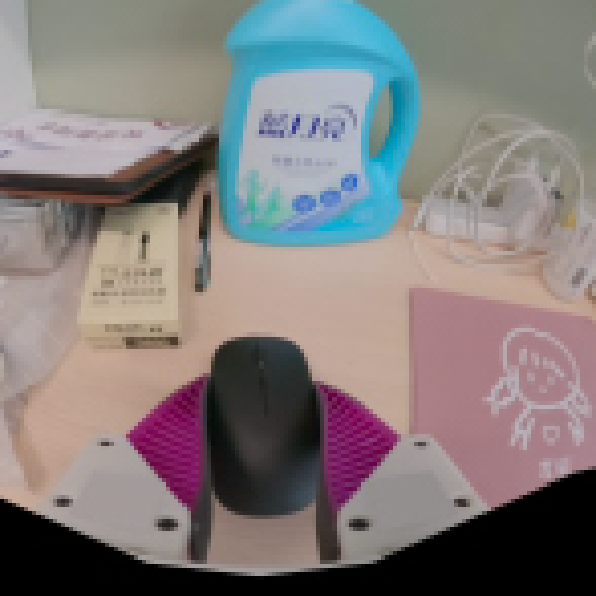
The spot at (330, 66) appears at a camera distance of 0.212 m.
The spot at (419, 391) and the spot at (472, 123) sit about 0.299 m from each other.
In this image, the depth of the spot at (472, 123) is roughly 0.334 m.
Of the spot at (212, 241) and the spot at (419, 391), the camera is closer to the spot at (419, 391).
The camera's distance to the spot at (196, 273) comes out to 0.284 m.
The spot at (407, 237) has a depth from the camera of 0.362 m.
